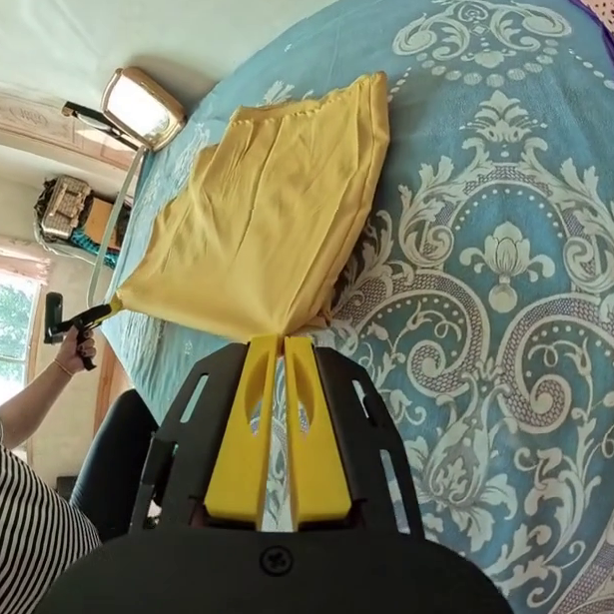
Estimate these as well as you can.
Q: Between the spot at pixel (468,354) and the spot at pixel (372,216), how much farther out is the latter?
A: 80mm.
Q: Between the spot at pixel (376,181) and the spot at pixel (103,180), how much farther out is the latter?
A: 1598mm.
Q: Between the spot at pixel (413,190) and the spot at pixel (128,443), how much farther out is the latter?
A: 251mm.
Q: Need depth of the spot at pixel (498,487) from the camera.
A: 122mm.
Q: Not the pixel distance, the real one: how far is the spot at pixel (103,180) from the spot at pixel (372,216)?
A: 2539mm.
Q: For the log: distance between the spot at pixel (128,443) and the spot at pixel (468,354)?
A: 627mm.
Q: Straight-line distance, the spot at pixel (498,487) to the spot at pixel (376,181)?
A: 247mm.
